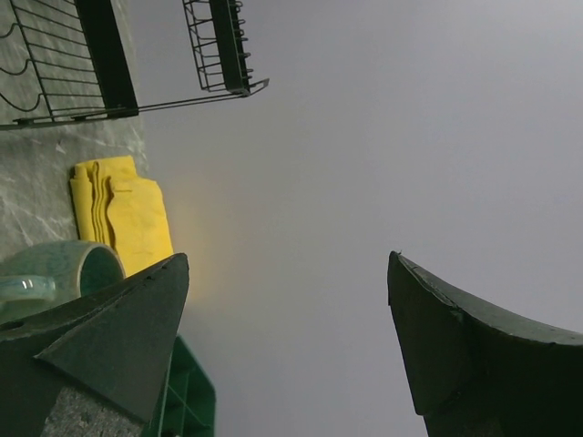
Query: Should you shift left or right to be lined up with the teal cup at <47, 275>?
[A] right [B] left
Result: [B] left
Query: How far must the jaws travel forward to reach the level of the teal cup at <47, 275>?
[A] 0.104 metres [B] 0.074 metres
Result: [B] 0.074 metres
